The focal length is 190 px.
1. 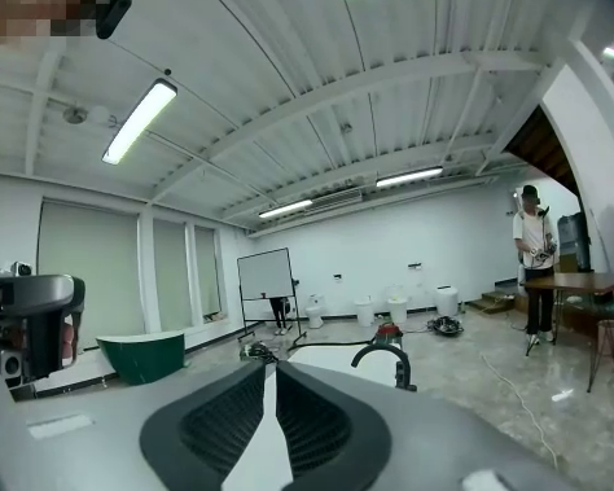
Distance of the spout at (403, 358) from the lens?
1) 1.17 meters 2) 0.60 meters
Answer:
2
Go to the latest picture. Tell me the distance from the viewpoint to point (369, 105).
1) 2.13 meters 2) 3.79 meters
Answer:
1
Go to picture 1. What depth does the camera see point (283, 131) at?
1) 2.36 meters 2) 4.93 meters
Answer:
1
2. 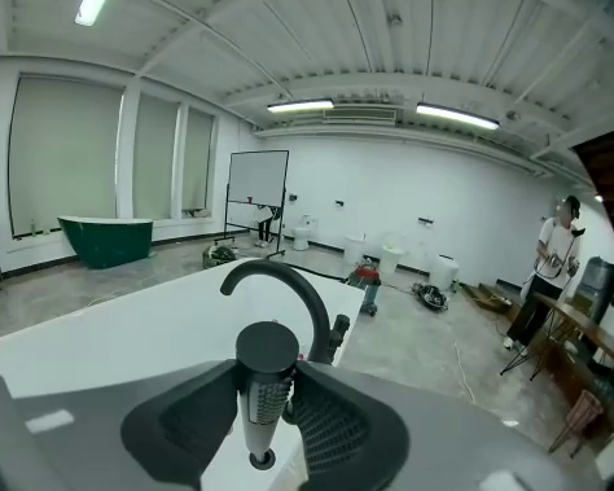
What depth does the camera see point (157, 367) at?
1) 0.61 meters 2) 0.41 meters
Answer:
1
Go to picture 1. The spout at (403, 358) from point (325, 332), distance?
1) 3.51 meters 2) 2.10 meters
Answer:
1
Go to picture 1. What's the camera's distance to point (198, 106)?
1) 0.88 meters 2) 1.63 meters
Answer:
2
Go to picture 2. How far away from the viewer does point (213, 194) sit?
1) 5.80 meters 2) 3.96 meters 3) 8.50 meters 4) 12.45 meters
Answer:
2
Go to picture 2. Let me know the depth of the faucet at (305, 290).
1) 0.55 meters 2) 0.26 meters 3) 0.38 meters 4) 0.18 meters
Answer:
2
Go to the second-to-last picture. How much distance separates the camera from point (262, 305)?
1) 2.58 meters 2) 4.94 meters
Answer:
2
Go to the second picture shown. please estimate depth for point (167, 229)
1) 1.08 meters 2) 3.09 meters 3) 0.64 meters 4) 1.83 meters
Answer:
2
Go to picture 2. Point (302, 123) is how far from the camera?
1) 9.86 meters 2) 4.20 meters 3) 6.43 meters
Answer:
2
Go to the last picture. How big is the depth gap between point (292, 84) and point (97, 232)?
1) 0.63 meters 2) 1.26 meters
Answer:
2
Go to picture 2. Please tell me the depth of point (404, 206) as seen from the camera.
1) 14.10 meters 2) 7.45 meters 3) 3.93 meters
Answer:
3
